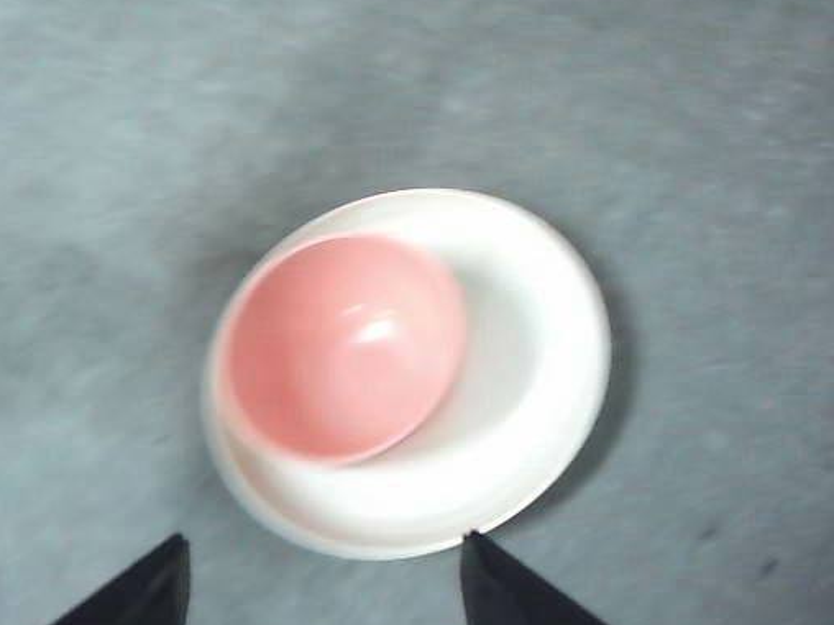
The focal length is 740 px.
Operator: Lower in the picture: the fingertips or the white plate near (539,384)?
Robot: the fingertips
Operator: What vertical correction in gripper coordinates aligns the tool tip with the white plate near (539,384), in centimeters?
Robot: 5.7 cm down
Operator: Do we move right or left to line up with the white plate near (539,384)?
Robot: right
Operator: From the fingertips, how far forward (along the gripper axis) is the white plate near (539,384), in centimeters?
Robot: roughly 22.1 cm
